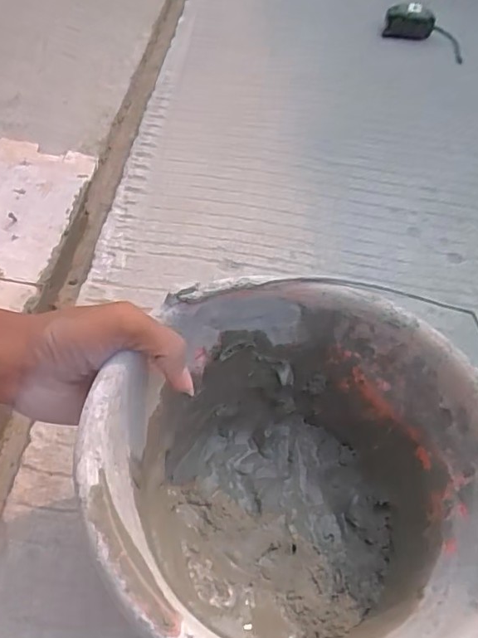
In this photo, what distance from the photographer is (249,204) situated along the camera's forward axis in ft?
2.24

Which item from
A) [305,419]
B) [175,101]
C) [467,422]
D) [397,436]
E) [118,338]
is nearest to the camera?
[118,338]

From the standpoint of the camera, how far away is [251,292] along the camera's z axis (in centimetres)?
36.4

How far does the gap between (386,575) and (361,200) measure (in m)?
0.48

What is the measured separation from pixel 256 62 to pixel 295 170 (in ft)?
1.01

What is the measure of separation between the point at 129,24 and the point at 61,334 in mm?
852

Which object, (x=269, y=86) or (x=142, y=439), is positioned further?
(x=269, y=86)

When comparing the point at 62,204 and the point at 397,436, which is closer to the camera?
the point at 397,436

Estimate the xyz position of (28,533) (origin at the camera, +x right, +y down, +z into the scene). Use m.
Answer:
(-0.159, 0.162, 0.404)

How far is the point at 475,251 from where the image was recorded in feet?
2.19

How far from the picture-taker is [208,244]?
2.057 ft

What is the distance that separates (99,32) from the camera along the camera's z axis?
3.077 ft

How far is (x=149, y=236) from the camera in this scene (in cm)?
62.4

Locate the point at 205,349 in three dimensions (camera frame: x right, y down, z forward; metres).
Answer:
(-0.024, 0.022, 0.379)

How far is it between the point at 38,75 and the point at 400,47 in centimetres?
69.5

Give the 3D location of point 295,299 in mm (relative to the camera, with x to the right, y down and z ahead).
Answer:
(39, -13, 373)

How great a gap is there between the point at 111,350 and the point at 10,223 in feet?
1.11

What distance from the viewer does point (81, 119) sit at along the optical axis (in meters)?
0.75

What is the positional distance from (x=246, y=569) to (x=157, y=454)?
0.10 meters

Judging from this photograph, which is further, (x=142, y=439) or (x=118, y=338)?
(x=142, y=439)

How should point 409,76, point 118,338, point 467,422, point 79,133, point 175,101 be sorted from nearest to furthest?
point 118,338
point 467,422
point 79,133
point 175,101
point 409,76

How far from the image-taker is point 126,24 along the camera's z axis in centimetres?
96.1

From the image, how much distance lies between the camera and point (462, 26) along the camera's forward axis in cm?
112.0
